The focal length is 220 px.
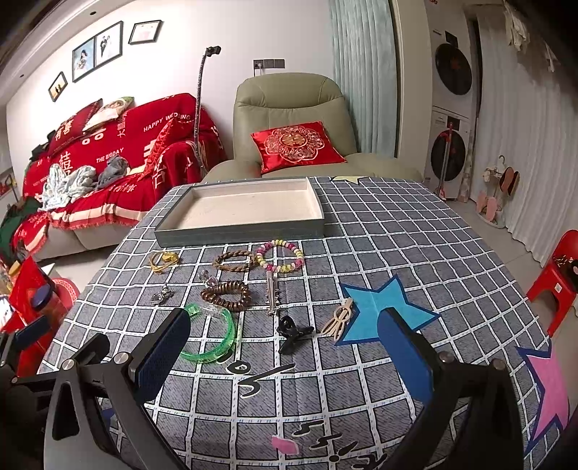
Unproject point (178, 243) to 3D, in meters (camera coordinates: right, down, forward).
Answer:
(-0.180, -0.006, 0.353)

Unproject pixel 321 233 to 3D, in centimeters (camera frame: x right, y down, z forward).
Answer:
(6.1, -2.2, 35.2)

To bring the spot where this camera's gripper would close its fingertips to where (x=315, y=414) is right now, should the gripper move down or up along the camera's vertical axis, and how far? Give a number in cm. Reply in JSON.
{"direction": "down", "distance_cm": 10.5}

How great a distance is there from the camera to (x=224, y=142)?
1666 mm

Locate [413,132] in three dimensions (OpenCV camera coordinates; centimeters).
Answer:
(81.7, -71.6, 108.0)

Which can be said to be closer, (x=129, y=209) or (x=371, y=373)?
(x=371, y=373)

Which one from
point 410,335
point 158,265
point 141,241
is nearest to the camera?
point 410,335

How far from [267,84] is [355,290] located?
4.676 feet

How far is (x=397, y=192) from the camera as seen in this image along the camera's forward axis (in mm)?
512

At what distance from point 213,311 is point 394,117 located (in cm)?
137.0

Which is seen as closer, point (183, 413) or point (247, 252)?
point (183, 413)

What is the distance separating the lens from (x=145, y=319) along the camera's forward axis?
0.23m

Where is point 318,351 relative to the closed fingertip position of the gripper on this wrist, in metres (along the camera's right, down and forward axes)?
(0.034, 0.067, 0.071)

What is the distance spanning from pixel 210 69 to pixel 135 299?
191.0cm

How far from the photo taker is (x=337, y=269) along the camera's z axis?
0.967ft

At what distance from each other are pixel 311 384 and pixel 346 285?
135 mm

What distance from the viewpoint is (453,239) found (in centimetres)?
33.5

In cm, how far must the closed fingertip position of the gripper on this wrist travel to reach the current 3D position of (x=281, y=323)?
8.7

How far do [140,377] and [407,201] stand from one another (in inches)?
22.21

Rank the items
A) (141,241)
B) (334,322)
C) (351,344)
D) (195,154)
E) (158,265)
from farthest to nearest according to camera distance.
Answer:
(195,154), (141,241), (158,265), (334,322), (351,344)

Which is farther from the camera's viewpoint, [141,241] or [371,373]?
[141,241]

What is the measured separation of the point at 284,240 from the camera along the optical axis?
35.6 cm

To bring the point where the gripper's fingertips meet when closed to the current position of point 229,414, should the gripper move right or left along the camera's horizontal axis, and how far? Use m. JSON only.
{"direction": "left", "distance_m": 0.048}

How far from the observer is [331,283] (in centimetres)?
27.5

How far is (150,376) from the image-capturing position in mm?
61

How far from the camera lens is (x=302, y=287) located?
0.892ft

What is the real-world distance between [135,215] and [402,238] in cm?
120.8
